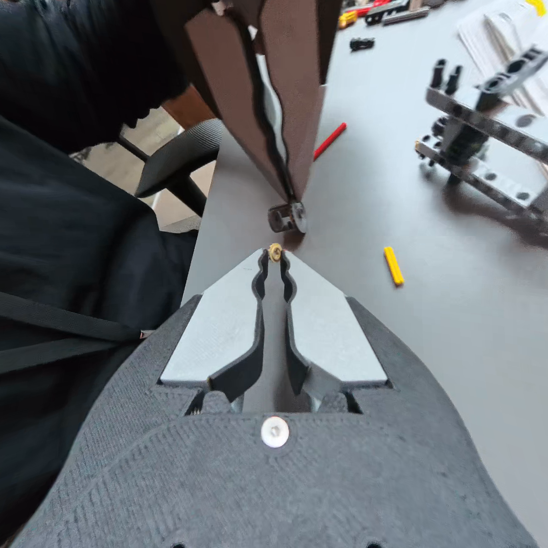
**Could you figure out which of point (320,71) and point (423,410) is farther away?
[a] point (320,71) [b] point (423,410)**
[a]

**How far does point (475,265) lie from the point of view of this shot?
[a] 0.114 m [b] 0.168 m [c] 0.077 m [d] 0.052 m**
[a]

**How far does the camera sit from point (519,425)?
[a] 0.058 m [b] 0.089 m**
[b]

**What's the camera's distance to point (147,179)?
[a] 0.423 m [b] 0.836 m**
[a]

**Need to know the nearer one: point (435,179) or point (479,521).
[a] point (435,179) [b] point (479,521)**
[b]

